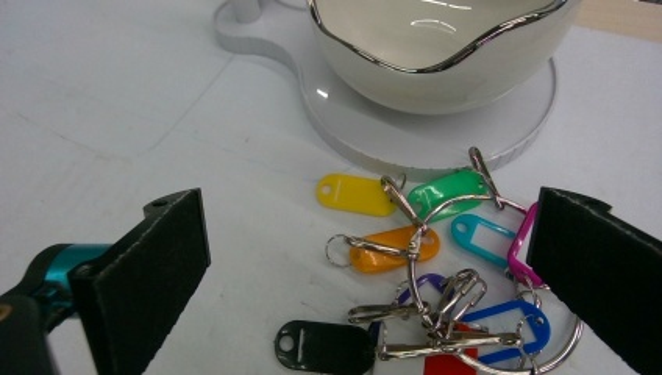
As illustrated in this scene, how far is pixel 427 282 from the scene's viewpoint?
169 millimetres

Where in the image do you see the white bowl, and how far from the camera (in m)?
(437, 47), 0.218 m

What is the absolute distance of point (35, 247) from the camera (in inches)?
7.81

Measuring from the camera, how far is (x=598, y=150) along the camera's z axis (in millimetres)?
203

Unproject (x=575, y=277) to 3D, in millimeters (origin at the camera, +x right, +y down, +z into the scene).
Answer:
(57, 21, 79)

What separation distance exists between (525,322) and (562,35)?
131 mm

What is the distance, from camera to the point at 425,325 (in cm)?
15.0

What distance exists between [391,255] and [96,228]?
6.84 inches

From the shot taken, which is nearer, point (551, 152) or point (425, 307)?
point (425, 307)

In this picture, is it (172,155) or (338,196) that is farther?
(172,155)

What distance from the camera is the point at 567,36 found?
0.250m

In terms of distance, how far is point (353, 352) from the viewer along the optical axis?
0.513 ft

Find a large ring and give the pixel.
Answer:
[425,227]

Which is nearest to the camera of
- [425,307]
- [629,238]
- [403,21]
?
[629,238]

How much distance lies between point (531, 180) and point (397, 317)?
11.4cm

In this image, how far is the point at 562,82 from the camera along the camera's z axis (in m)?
0.230

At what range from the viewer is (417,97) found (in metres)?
0.163

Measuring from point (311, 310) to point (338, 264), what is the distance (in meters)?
0.027

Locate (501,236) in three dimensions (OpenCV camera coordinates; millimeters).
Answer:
(90, 26, 178)

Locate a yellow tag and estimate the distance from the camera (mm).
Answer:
(355,194), 197 mm
